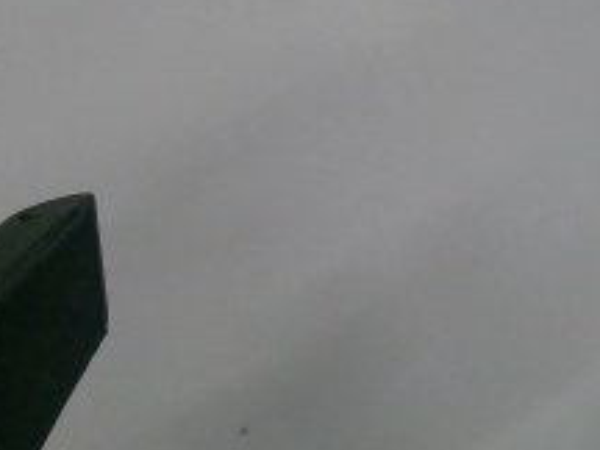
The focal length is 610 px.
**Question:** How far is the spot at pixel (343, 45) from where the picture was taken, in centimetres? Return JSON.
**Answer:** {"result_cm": 20.0}

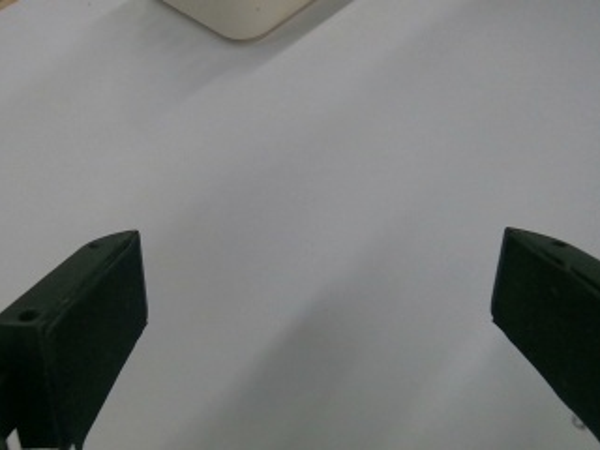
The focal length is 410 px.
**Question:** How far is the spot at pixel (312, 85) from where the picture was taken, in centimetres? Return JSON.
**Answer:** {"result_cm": 22.5}

